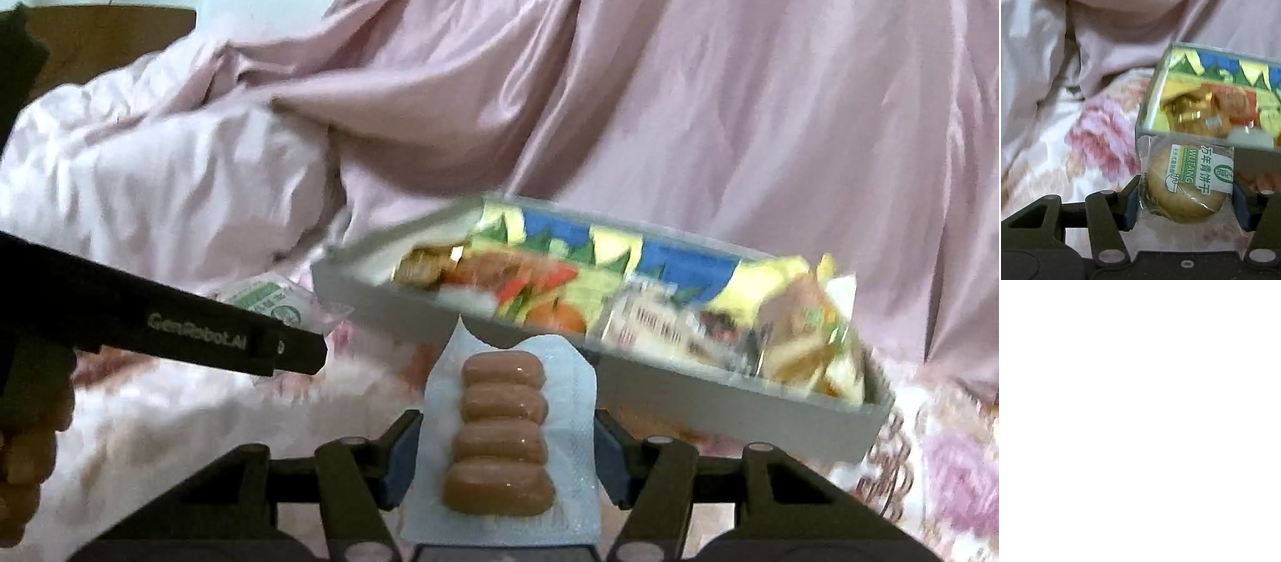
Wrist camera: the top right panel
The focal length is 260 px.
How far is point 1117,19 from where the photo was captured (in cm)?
36.2

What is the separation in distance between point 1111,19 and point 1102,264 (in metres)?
0.366

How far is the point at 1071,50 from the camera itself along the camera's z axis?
14.90 inches

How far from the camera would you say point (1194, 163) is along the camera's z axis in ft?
0.437

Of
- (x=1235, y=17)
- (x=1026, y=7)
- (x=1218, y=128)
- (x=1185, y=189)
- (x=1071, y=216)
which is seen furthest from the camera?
(x=1235, y=17)

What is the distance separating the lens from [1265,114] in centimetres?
29.4

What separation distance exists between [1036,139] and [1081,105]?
7.6 centimetres

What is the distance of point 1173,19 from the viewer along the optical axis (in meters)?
0.413

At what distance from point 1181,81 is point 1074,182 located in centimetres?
20.4

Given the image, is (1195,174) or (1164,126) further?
(1164,126)

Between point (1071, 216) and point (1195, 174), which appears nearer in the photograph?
point (1071, 216)

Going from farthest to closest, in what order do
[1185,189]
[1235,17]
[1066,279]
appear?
[1235,17] > [1185,189] > [1066,279]

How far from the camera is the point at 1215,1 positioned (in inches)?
18.38

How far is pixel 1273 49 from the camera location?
1.550 ft

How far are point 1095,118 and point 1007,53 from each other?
4.92 inches

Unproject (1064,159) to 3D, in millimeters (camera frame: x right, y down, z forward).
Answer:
(-91, 24, 295)

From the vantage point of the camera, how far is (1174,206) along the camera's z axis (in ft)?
0.407

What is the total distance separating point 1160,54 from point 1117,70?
0.097 meters

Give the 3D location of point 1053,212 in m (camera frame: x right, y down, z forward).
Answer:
(-0.033, 0.027, 0.089)

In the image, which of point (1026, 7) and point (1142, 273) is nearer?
point (1142, 273)

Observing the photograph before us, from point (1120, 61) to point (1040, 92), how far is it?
0.138m

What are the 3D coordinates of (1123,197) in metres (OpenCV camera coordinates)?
(-0.008, 0.025, 0.109)

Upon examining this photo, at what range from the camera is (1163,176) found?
132 mm
